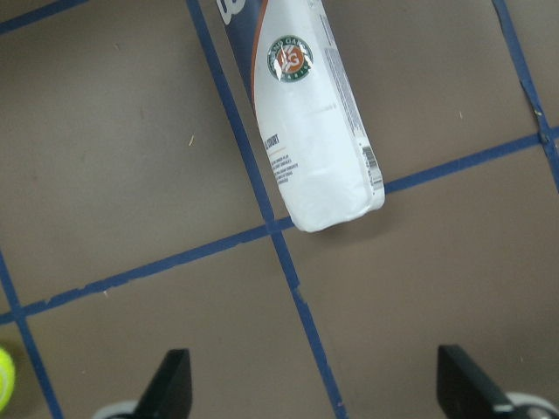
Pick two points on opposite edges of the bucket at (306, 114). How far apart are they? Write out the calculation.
Actual span ~ 7.4 cm
Edge pixels: (257, 119), (350, 87)
Span in the image = sqrt((350 - 257)**2 + (119 - 87)**2) = 98 px
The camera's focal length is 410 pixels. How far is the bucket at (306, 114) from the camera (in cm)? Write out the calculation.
Distance from the camera = focal length * actual span / span in the image = 410 * 7.4 / 98 = 31.0 cm
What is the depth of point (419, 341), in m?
0.367
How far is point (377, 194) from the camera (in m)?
0.305
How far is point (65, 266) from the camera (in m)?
0.383
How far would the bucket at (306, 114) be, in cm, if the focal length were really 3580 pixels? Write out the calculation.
Distance from the camera = focal length * actual span / span in the image = 3580 * 7.4 / 98 = 270.3 cm
